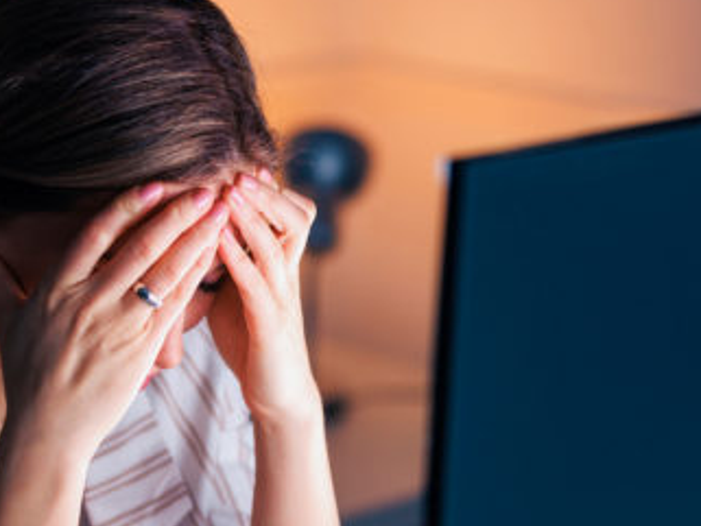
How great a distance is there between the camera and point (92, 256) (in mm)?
1088

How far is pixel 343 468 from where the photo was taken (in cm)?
244

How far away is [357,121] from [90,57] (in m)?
1.66

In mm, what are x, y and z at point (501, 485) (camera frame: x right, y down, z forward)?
(53, 78, 648)

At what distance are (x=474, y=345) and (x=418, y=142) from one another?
2.08 metres

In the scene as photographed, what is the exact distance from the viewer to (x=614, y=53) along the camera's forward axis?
2.45 m

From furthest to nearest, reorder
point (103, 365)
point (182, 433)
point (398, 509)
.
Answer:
1. point (398, 509)
2. point (182, 433)
3. point (103, 365)

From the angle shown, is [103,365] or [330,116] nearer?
[103,365]

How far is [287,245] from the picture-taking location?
120cm

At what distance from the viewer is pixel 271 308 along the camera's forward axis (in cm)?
117

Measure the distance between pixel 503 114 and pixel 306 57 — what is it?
324mm

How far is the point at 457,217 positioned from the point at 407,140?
2103 mm

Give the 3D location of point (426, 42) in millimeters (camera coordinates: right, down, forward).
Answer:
(109, -314, 2687)

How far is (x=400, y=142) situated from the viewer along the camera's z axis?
107 inches

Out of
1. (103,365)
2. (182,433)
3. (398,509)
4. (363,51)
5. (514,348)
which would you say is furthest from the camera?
(363,51)

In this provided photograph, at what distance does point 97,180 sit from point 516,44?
1.51 m

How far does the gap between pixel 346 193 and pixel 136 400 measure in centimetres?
114

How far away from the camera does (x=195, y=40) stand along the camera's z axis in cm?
119

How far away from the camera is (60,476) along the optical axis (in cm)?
105

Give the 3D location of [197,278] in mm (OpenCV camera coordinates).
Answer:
(-91, 9, 1113)

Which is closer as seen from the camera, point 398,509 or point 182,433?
point 182,433

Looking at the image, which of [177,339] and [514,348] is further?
[177,339]

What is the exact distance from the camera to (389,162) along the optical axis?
2.75 m
